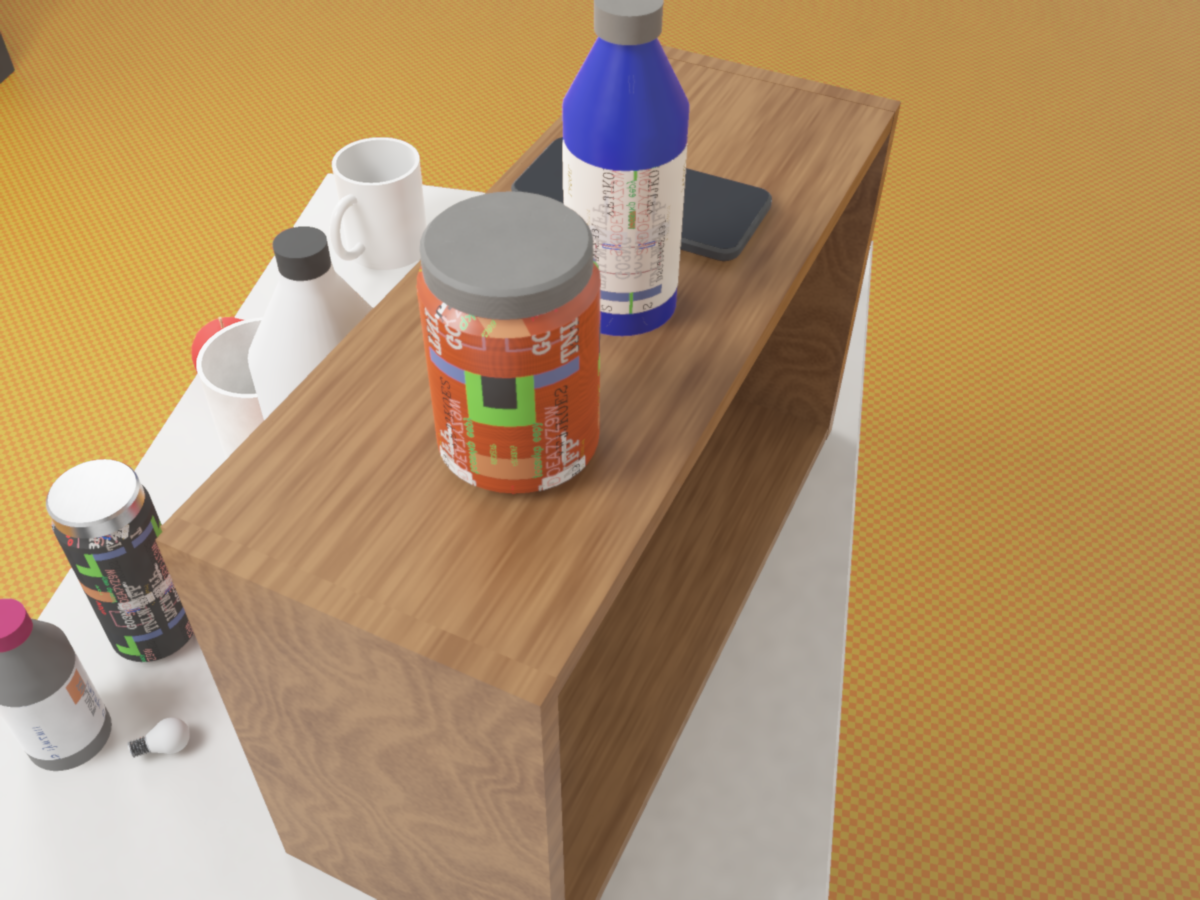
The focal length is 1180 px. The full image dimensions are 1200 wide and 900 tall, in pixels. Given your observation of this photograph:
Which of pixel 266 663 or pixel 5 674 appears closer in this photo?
pixel 266 663

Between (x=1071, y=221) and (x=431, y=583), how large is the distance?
206.8 cm

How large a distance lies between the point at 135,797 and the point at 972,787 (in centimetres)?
102.8

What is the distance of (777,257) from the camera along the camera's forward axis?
654 millimetres

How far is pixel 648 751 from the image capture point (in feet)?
2.509

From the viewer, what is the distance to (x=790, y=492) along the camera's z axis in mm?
922

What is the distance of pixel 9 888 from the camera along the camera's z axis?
714 millimetres

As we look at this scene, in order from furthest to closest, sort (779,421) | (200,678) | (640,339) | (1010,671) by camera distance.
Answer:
(1010,671), (779,421), (200,678), (640,339)

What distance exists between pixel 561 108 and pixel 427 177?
0.374 metres

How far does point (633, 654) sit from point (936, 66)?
2.235m

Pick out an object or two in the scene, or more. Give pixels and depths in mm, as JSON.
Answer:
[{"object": "jar", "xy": [119, 558], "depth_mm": 743}, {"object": "bottle", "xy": [629, 164], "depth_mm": 533}]

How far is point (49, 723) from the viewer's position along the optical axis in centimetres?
73.1

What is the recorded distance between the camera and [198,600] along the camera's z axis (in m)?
0.533

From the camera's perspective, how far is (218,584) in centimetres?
51.2

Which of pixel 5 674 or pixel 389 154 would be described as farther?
pixel 389 154

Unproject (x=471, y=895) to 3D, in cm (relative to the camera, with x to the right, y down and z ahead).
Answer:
(-6.9, 23.9, 63.0)

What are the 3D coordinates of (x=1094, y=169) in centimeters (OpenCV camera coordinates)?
(100.0, -56.7, 237.7)

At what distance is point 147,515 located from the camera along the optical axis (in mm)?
749
